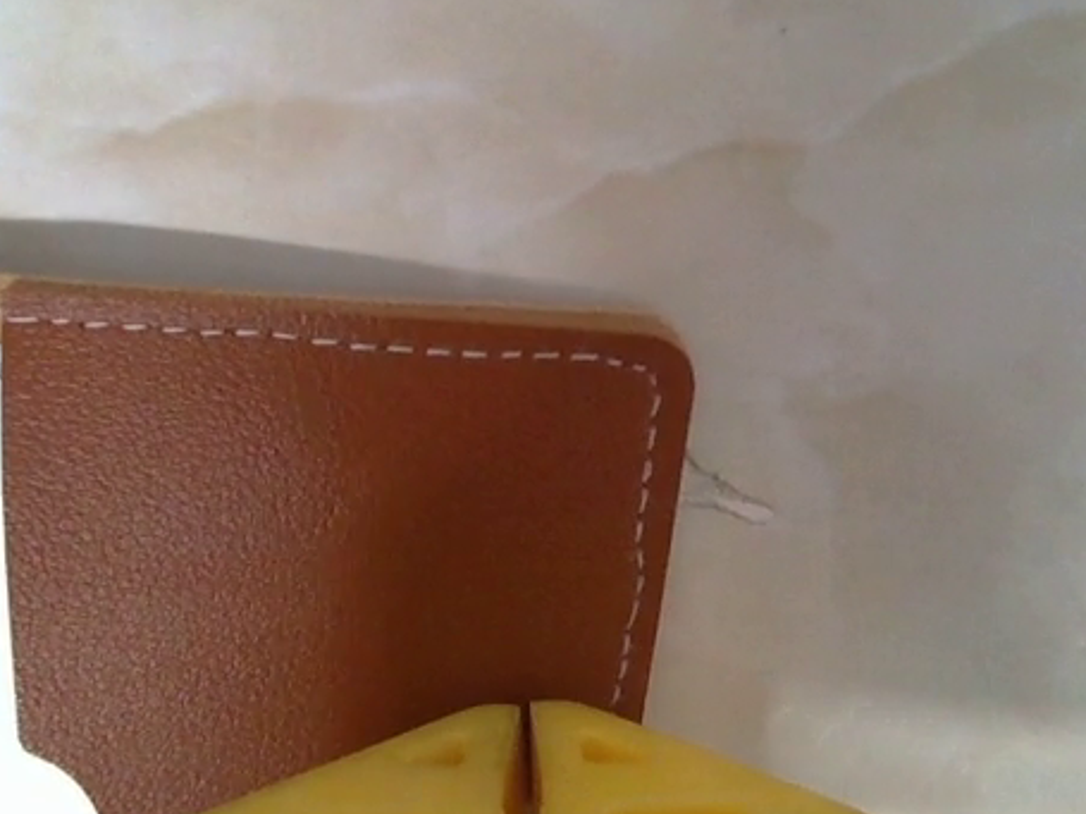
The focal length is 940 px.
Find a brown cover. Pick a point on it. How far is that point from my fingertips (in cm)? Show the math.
Where the fingertips would meet: at (524, 746), depth ≈ 9.3 cm
Brown cover: at (313, 526), depth ≈ 8.4 cm
Ahead = object depth − fingertip depth = 8.4 − 9.3 = -0.9 cm
Right of the fingertips ≈ -1.9 cm
Down from the fingertips ≈ -2.3 cm
Distance = √(ahead² + right² + down²) = √((-0.9)² + (-1.9)² + (-2.3)²) = 3.1 cm
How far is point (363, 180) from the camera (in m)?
0.08
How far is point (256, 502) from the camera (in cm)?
8.3
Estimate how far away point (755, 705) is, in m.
0.09
